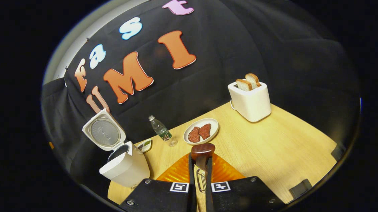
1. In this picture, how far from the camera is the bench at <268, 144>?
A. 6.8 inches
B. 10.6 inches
B
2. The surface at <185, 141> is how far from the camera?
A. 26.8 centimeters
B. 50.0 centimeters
B
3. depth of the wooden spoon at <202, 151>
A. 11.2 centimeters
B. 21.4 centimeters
A
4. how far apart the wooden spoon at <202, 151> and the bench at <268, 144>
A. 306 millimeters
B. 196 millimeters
A
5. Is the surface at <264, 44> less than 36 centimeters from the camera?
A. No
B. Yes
A
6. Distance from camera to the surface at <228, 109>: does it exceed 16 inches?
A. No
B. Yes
B
